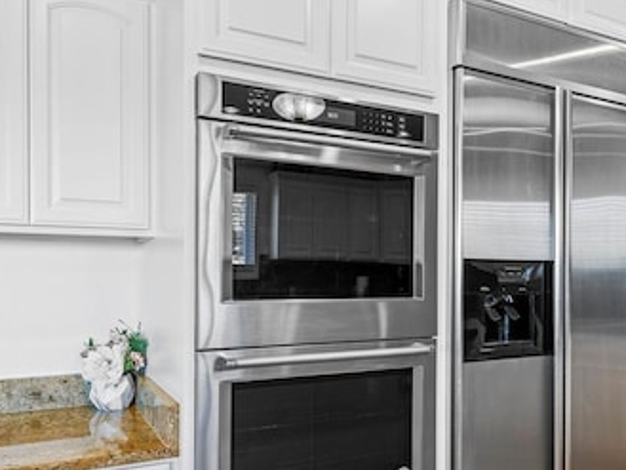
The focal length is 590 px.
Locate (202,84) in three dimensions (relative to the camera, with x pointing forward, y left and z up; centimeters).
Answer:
(170, 30, 41)

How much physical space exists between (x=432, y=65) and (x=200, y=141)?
0.87 m

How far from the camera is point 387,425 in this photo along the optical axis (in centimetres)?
188

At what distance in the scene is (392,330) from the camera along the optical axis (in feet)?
6.19

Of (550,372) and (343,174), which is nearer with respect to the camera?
(343,174)

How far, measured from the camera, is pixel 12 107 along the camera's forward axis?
1.95m

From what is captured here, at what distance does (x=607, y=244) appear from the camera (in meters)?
2.36

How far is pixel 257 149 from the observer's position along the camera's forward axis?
5.66 feet

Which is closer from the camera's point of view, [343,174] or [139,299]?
[343,174]

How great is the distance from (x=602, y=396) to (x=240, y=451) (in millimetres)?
1512

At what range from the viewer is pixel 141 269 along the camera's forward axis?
7.61 ft

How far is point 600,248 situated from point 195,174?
1.63 metres

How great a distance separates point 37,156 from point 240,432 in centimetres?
110

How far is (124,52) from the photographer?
2104mm

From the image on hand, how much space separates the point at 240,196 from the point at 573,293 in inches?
53.5

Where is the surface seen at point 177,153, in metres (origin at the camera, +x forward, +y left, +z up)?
(1.73, 0.38, 0.23)

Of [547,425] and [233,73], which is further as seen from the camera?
[547,425]

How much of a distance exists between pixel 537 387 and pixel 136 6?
197 centimetres

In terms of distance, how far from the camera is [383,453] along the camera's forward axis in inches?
73.6

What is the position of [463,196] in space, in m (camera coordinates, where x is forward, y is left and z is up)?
(2.07, -0.52, 0.13)

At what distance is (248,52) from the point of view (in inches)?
70.0
